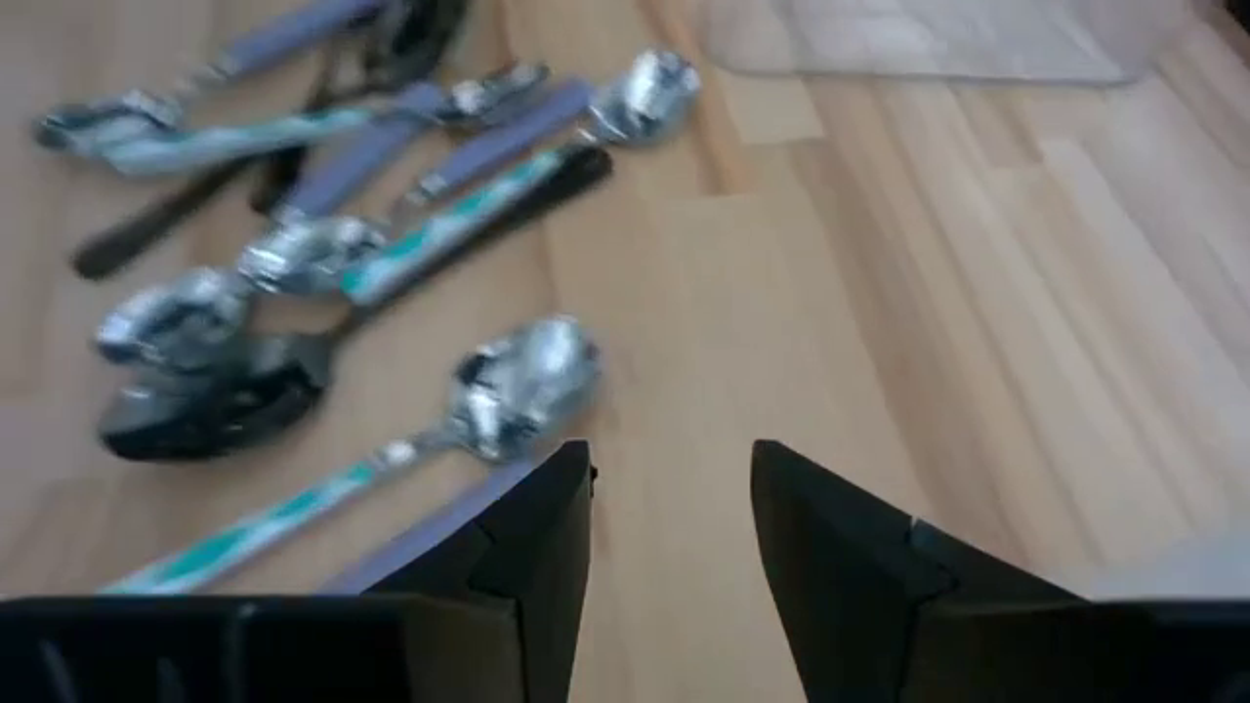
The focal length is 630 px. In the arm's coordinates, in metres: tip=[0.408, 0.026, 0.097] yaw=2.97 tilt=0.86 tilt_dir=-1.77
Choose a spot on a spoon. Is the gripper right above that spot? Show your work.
Spoon: pixel (528, 379)
Going straight down, the gripper lands at: (642, 571)
Gap right in the picture ~ -0.038 m
Gap up in the picture ~ 0.057 m
Picture right, in the arm's axes = (cos(yaw), sin(yaw)) = (cos(2.97), sin(2.97)) = (-0.985, 0.171)
Picture up, in the arm's axes = (-sin(yaw), cos(yaw)) = (-0.171, -0.985)
Move = gap right * picture right + gap up * picture up = -0.038 * (-0.985, 0.171) + 0.057 * (-0.171, -0.985) = (0.028, -0.063) m
New position = tip + move = (0.408, 0.026) + (0.028, -0.063) = (0.436, -0.037) m
Distance to move = sqrt(0.028**2 + (-0.063)**2) = 0.069 m
Lined up (within 0.02 m)? 0.069 >= 0.02, so no
